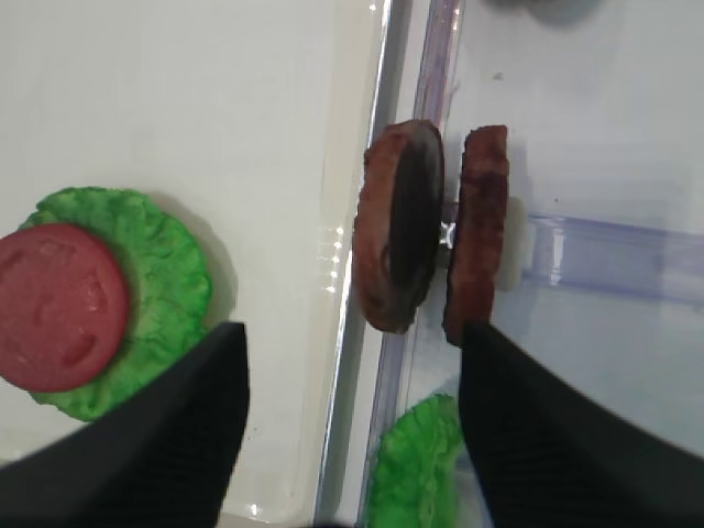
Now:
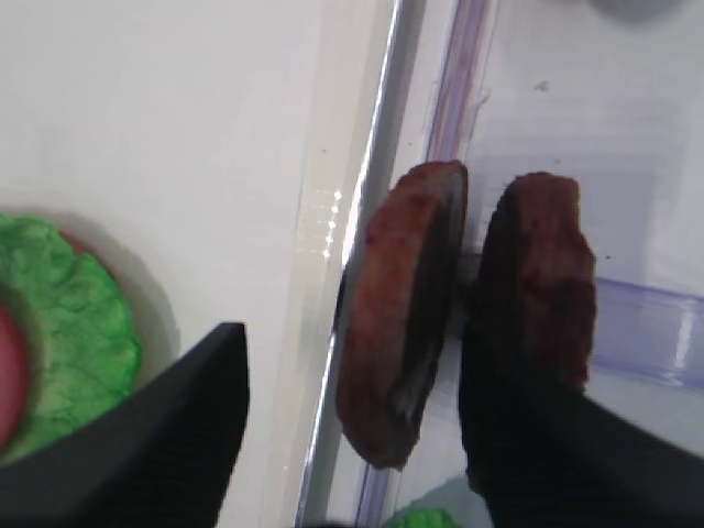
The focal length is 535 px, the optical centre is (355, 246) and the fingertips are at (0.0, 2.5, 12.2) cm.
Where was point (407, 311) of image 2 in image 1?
[390, 202]
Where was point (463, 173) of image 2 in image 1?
[436, 134]
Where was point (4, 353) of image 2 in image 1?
[113, 290]
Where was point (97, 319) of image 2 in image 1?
[179, 262]
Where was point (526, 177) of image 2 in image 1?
[476, 130]
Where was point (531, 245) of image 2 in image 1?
[469, 158]
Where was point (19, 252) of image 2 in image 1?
[121, 217]
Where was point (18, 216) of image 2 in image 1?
[121, 190]
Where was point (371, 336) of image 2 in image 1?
[369, 218]
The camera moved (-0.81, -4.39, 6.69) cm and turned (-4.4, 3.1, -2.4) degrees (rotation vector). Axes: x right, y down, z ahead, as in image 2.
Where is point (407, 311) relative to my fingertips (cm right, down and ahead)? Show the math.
Same point in image 1: (390, 202)
Lens distortion: small
Corrected for the turn = (390, 202) rotated by (4.4, -3.1, 2.4) degrees = (364, 161)
Parallax in y = 161 − 311 = -150 px
Pixels from centre = 161 − 246 = -85 px
Depth = (focal length × move down − pixels from centre × move ahead) ÷ parallax = (535 × (-4.39) − (-85) × 6.69) ÷ (-150) = (-2348.65 − (-568.65)) ÷ (-150) = -1780 ÷ (-150) = 11.9 cm
Right of the camera = (x − centre x) × depth ÷ focal length = (407 − 355) × 11.9 ÷ 535 = 1.2 cm
Down from the camera = (y − centre y) × depth ÷ focal length = (311 − 246) × 11.9 ÷ 535 = 1.4 cm
Offset = (right, down, depth) − fingertips = (1.2, 1.4, 11.9) − (0.0, 2.5, 12.2) = (1.2, -1.1, -0.3) cm
Between the fingers? maybe
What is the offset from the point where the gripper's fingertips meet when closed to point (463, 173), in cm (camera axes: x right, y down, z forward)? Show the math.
Same point in image 1: (436, 134)
Lens distortion: small
Corrected for the turn = (436, 134) rotated by (4.4, -3.1, 2.4) degrees = (413, 94)
Parallax in y = 94 − 173 = -79 px
Pixels from centre = 94 − 246 = -152 px
Depth = (focal length × move down − pixels from centre × move ahead) ÷ parallax = (535 × (-4.39) − (-152) × 6.69) ÷ (-79) = (-2348.65 − (-1016.88)) ÷ (-79) = -1331.77 ÷ (-79) = 16.9 cm
Right of the camera = (x − centre x) × depth ÷ focal length = (463 − 355) × 16.9 ÷ 535 = 3.4 cm
Down from the camera = (y − centre y) × depth ÷ focal length = (173 − 246) × 16.9 ÷ 535 = -2.3 cm
Offset = (right, down, depth) − fingertips = (3.4, -2.3, 16.9) − (0.0, 2.5, 12.2) = (3.4, -4.8, 4.7) cm
Between the fingers? no
